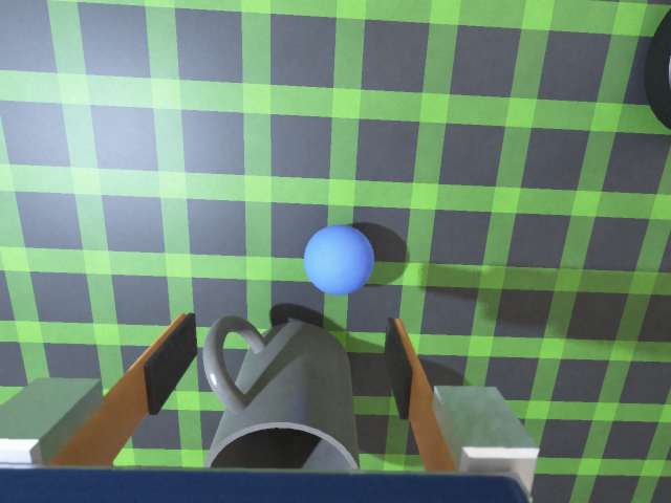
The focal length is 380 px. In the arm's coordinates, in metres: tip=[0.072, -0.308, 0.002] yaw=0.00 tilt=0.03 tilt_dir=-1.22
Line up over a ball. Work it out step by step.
Ball: pixel (339, 260)
Where the gripper would land: (306, 255)
Offset right in the picture ≈ 0.019 m
Offset up in the picture ≈ 0.002 m
Picture right, in the arm's axes = (cos(yaw), sin(yaw)) = (cos(0.00), sin(0.00)) = (1.000, 0.000)
Picture up, in the arm's axes = (-sin(yaw), cos(yaw)) = (0.000, 1.000)
Move = offset right × picture right + offset up × picture up = 0.019 × (1.000, 0.000) + 0.002 × (0.000, 1.000) = (0.019, 0.002) m
Goal = tip + move = (0.072, -0.308) + (0.019, 0.002) = (0.091, -0.306) m
Distance to move = √(0.019² + 0.002²) = 0.019 m
Lined up before moving (within 0.02 m)? 0.019 < 0.02, so yes
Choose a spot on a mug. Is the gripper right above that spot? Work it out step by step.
Mug: pixel (282, 395)
Where the gripper would land: (306, 255)
Offset right in the picture ≈ -0.009 m
Offset up in the picture ≈ -0.057 m
Picture right, in the arm's axes = (cos(yaw), sin(yaw)) = (cos(0.00), sin(0.00)) = (1.000, 0.000)
Picture up, in the arm's axes = (-sin(yaw), cos(yaw)) = (0.000, 1.000)
Move = offset right × picture right + offset up × picture up = -0.009 × (1.000, 0.000) + (-0.057) × (0.000, 1.000) = (-0.009, -0.057) m
Goal = tip + move = (0.072, -0.308) + (-0.009, -0.057) = (0.063, -0.365) m
Distance to move = √((-0.009)² + (-0.057)²) = 0.058 m
Lined up (within 0.02 m)? 0.058 ≥ 0.02, so no
